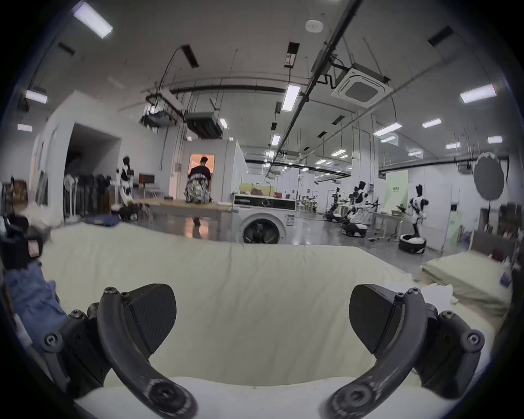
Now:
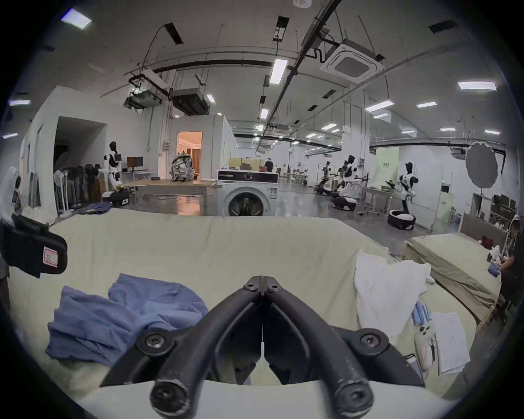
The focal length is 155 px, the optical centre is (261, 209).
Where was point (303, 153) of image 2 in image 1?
[312, 180]
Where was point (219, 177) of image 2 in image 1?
[236, 202]
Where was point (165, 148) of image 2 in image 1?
[177, 169]
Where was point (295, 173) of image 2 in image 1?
[305, 199]
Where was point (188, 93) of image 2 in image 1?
[203, 116]
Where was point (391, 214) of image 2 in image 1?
[402, 238]
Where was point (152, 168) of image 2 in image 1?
[163, 187]
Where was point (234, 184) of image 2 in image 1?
[251, 210]
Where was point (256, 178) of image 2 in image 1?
[273, 204]
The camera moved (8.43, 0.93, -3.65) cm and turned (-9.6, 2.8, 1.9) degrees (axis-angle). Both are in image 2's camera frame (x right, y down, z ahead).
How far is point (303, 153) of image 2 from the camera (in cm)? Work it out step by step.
Same point in image 1: (312, 180)
Lens distortion: small
With the camera's turn undone = (312, 180) rotated by (9.6, -2.8, -1.9) degrees = (304, 151)
Disparity in y = 151 - 153 = -2 px, too small to triangulate
Depth by eye ~ 726.3 cm
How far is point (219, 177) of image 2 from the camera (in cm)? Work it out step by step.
Same point in image 1: (236, 202)
Lens distortion: small
With the camera's turn undone = (236, 202) rotated by (9.6, -2.8, -1.9) degrees = (227, 176)
Disparity in x = 227 - 219 = 8 px, too small to triangulate
Depth by eye ~ 141.3 cm
